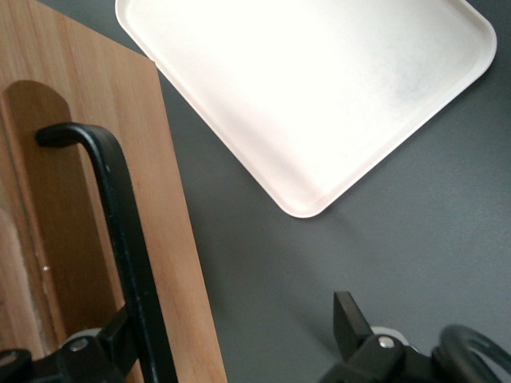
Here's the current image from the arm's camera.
By how much, and which way, is the handle at (104, 149) off to the side of the gripper?
It comes to 52 mm left.

Homework: in the wrist camera image, how far above or below the gripper axis is the handle at (104, 149)?
You need 74 mm up.

From the camera, how far is the handle at (104, 149)?
Looks like 121 mm.

